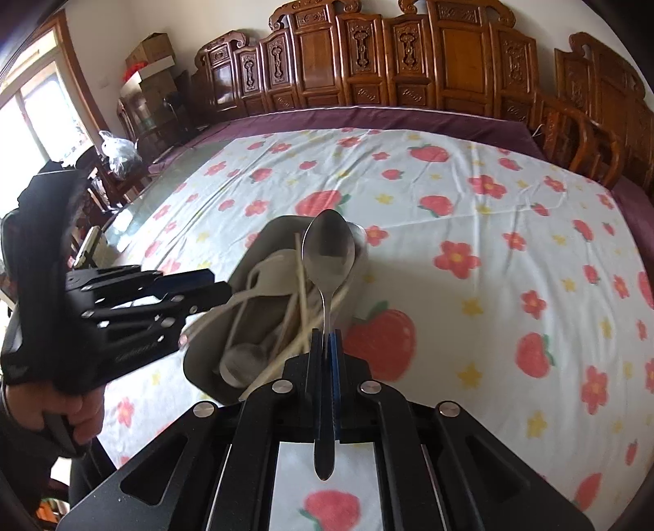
Input: Is the tray near (262, 241) less than 10 centimetres away from where the picture was taken? Reply YES or NO.
Output: NO.
Input: Is the metal spoon near (328, 249) less than 7.4 centimetres away from where the picture was taken? Reply YES or NO.
Output: NO.
Input: Is the spot at pixel (156, 306) less than 7 centimetres away from where the picture was taken? Reply YES or NO.
Output: NO.
Input: Is the spot at pixel (386, 279) less than 20 centimetres away from where the picture was taken? Reply YES or NO.
Output: NO.
Input: Is the spot at pixel (285, 203) less than 30 centimetres away from where the picture was taken? Reply YES or NO.
Output: NO.
